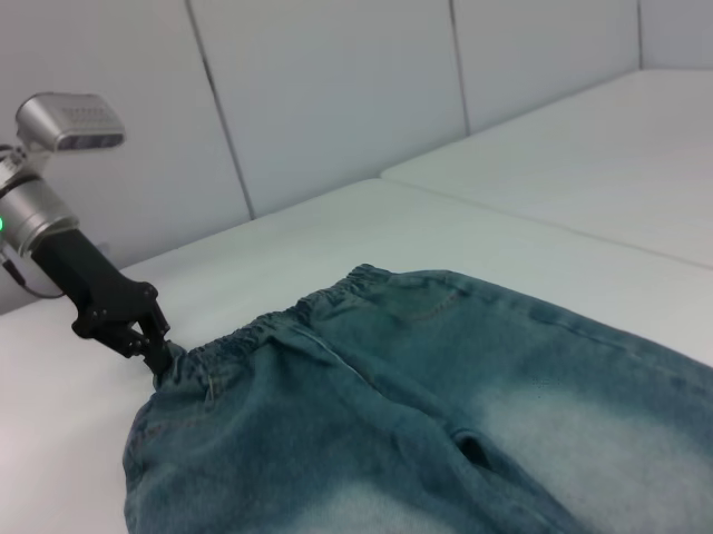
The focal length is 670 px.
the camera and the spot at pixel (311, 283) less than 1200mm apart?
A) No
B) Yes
B
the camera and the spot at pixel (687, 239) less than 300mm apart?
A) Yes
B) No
B
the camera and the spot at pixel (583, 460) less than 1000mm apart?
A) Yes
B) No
A
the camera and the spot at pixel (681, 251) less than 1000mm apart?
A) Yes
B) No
A
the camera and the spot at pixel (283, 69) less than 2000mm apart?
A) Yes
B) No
A
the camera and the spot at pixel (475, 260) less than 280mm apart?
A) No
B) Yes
A
